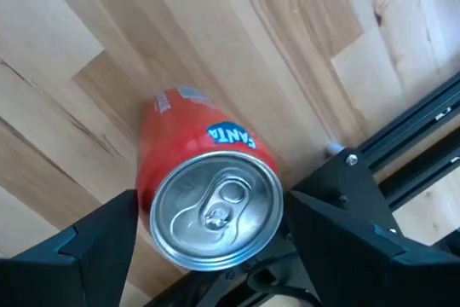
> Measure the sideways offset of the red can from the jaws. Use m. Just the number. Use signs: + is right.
-0.004
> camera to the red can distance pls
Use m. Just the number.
0.104
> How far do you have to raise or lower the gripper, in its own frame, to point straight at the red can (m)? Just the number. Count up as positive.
0.007
